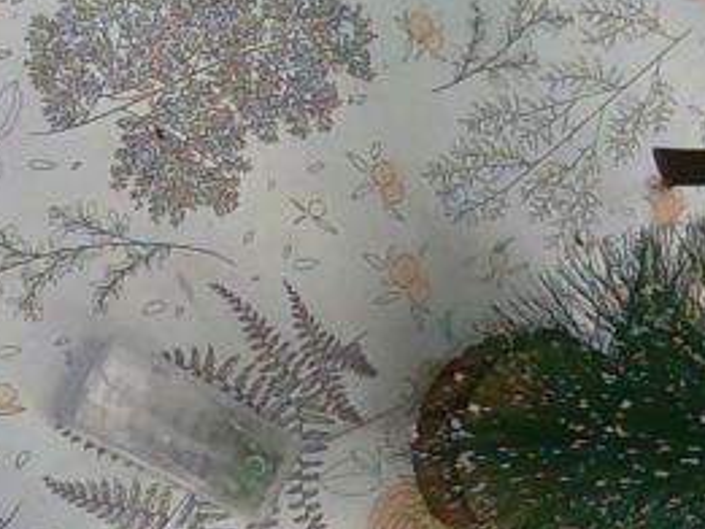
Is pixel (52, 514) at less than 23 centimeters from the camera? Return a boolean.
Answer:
False
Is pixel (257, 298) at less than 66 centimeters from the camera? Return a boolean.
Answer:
True
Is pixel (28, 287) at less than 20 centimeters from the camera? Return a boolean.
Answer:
False
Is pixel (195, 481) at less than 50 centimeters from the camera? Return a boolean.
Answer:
True
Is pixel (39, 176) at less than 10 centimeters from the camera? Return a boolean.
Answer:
False
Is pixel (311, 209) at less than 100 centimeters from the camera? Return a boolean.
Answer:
True
